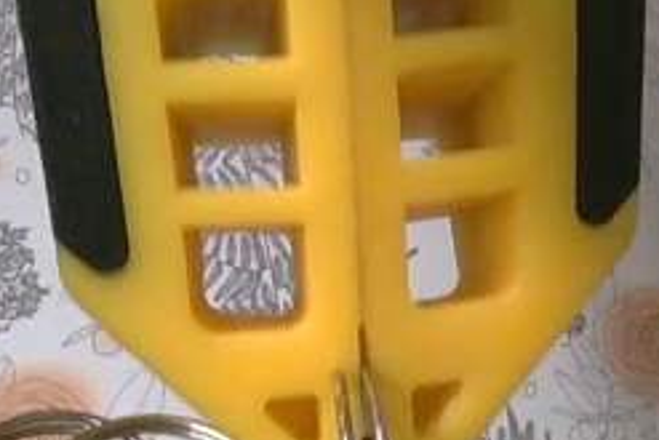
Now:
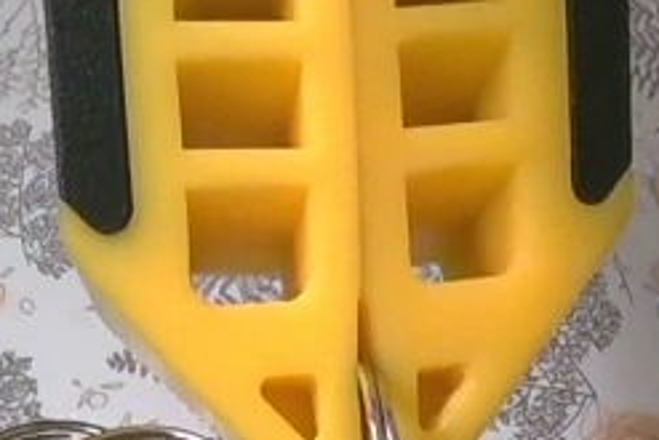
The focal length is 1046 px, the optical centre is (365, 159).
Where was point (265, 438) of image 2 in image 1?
moved
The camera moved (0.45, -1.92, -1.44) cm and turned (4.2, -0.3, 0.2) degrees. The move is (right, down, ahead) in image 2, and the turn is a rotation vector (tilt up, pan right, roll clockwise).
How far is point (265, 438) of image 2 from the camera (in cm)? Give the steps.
Match in image 1: it moved, so can't triangulate
Estimated depth ≈ 9.1 cm
